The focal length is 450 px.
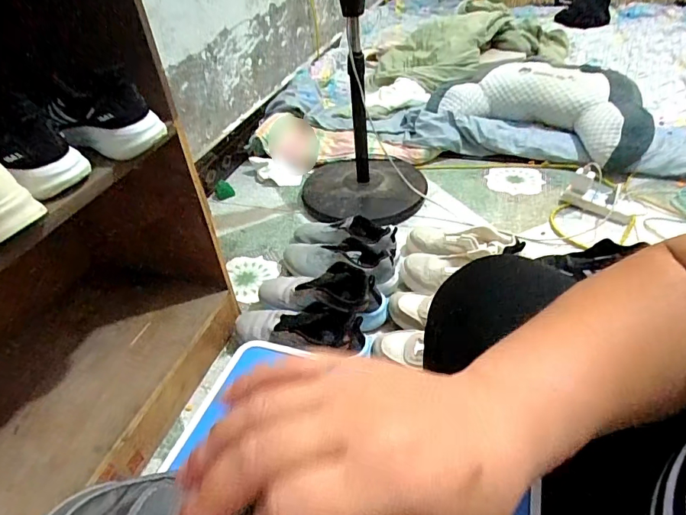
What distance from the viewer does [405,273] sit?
1.019m

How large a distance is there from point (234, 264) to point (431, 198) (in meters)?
0.562

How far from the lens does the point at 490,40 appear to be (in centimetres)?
160.4

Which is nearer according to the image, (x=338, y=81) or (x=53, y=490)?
(x=53, y=490)

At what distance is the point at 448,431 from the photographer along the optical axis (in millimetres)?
163

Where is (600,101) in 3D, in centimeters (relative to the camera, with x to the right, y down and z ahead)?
(72.1, -43.7, 125.6)

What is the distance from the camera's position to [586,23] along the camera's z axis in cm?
201.5

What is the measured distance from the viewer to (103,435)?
69.5 centimetres

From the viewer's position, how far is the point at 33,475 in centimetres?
66.8

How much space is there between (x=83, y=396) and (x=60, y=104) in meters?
0.478

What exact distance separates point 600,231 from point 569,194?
0.157 metres

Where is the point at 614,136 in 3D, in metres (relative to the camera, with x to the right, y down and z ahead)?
(0.724, -0.323, 1.197)

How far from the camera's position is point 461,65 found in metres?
1.619

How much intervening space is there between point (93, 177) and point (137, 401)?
381 millimetres

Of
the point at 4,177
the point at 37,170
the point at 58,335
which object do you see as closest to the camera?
the point at 4,177

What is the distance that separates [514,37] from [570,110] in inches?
19.50

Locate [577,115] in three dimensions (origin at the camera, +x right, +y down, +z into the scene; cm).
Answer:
(66.2, -40.1, 127.0)

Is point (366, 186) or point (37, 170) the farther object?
point (366, 186)

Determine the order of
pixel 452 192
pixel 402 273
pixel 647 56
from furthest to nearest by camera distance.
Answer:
pixel 647 56
pixel 452 192
pixel 402 273

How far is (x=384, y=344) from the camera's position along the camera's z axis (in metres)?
0.833

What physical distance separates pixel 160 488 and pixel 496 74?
1.541 m

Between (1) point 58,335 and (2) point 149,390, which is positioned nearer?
(2) point 149,390

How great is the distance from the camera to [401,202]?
3.992ft
